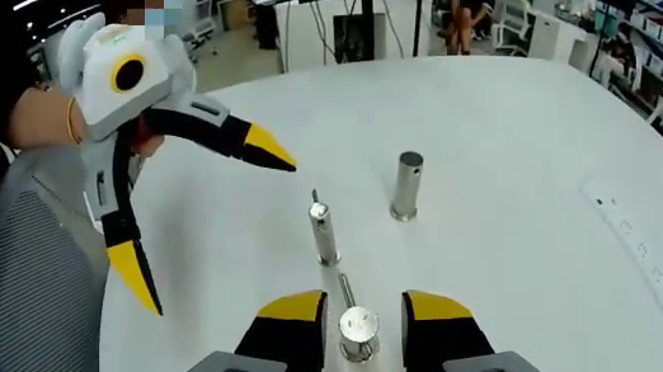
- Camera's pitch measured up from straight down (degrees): 44
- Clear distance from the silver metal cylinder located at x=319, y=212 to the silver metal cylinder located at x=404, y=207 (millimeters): 65
